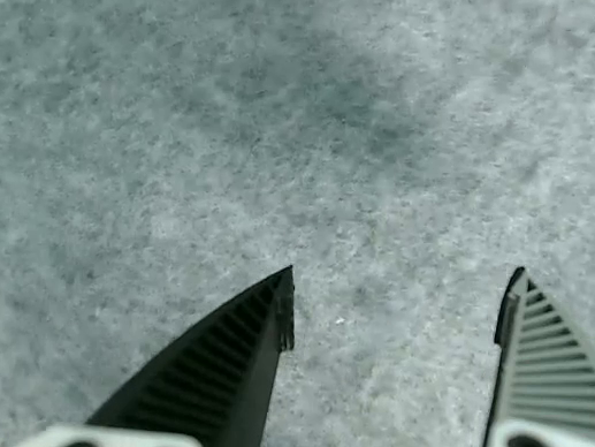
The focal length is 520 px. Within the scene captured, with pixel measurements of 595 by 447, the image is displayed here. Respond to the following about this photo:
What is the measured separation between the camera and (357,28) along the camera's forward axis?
6.02 inches

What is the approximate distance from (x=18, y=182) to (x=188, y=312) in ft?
0.224

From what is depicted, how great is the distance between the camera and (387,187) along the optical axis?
0.159 m

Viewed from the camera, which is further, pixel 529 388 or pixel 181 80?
pixel 181 80

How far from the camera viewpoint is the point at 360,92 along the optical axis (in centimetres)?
15.6

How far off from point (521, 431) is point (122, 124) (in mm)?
140

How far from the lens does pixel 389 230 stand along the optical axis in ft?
0.528

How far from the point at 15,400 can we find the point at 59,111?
0.099 meters

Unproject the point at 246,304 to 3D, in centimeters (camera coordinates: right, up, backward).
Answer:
(-1.1, -1.8, -11.9)

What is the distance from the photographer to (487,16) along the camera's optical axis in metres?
0.148

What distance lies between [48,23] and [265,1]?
67 millimetres

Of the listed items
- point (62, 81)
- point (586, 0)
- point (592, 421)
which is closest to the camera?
point (592, 421)

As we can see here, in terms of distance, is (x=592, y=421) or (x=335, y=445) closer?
(x=592, y=421)

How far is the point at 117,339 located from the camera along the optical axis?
0.579 ft

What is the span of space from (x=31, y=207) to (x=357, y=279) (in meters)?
0.107

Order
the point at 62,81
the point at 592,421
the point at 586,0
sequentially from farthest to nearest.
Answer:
the point at 62,81 → the point at 586,0 → the point at 592,421

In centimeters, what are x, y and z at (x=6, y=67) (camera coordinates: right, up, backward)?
(-9.1, 4.9, -16.7)

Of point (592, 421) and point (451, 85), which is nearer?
point (592, 421)

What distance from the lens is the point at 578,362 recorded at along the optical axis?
0.293 feet

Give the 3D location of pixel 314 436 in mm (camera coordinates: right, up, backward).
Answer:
(6, -70, -173)

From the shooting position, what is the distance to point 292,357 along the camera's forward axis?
170 mm

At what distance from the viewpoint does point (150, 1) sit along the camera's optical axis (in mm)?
159
